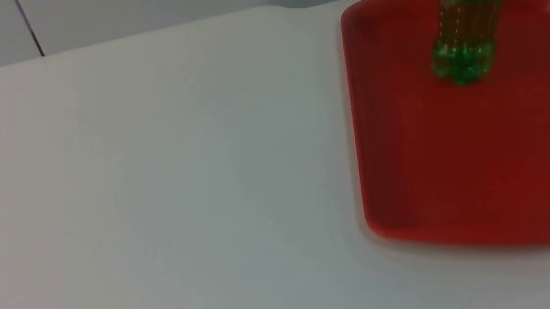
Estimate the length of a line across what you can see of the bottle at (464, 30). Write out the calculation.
Physical span ≈ 5.3 cm
Edge pixels: (439, 28), (495, 34)
Span in pixels = √((495 − 439)² + (34 − 28)²) = 56 px
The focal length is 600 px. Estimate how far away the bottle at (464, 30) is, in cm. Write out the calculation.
Depth = focal length × physical span ÷ span in pixels = 600 × 5.3 ÷ 56 = 56.8 cm
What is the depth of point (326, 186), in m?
0.539
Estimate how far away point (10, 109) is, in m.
0.636
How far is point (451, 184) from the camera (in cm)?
52.7
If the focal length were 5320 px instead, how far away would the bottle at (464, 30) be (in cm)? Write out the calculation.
Depth = focal length × physical span ÷ span in pixels = 5320 × 5.3 ÷ 56 = 503.5 cm
